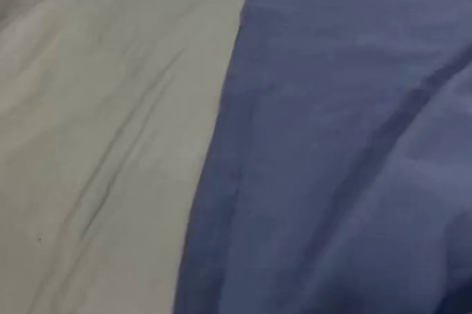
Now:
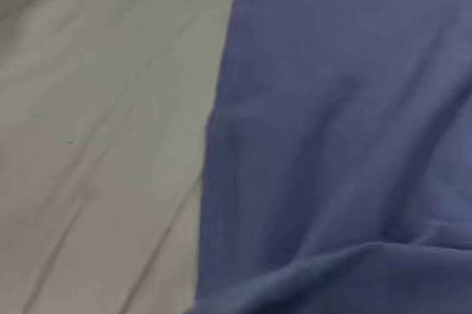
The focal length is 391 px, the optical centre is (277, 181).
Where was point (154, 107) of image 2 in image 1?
[142, 189]
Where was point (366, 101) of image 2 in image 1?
[414, 176]
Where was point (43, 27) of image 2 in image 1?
[11, 57]
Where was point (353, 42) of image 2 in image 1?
[392, 78]
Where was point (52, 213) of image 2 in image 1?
out of view
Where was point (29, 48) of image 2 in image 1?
out of view
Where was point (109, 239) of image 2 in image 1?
out of view
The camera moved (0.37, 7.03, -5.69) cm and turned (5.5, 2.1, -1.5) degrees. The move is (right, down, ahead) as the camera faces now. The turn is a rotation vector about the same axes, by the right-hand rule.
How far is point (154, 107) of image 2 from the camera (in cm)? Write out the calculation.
Same point in image 1: (142, 189)
Lens distortion: too large to triangulate
Depth ≈ 25.0 cm
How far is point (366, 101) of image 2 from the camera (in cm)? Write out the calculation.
Same point in image 1: (414, 176)
Lens distortion: too large to triangulate
Depth ≈ 25.0 cm
